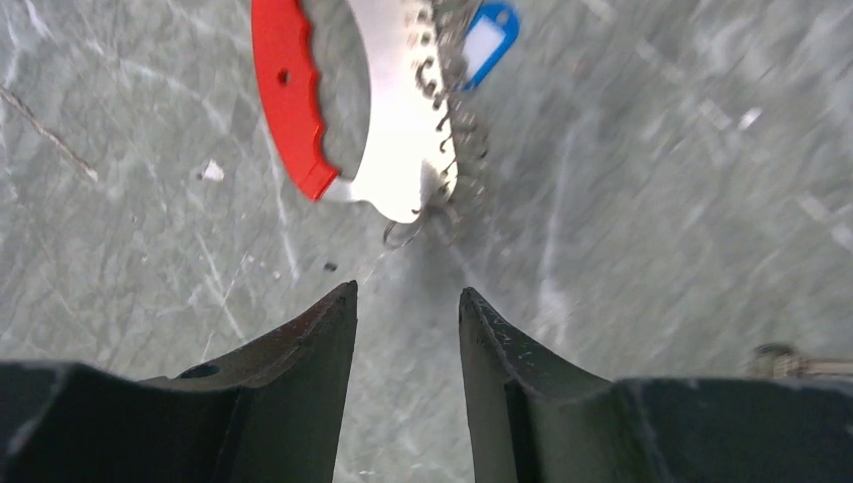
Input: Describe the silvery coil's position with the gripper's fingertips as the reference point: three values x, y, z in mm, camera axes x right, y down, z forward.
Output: 14, -89, 52
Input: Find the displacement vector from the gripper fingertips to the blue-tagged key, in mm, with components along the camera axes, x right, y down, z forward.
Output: 36, -113, 49
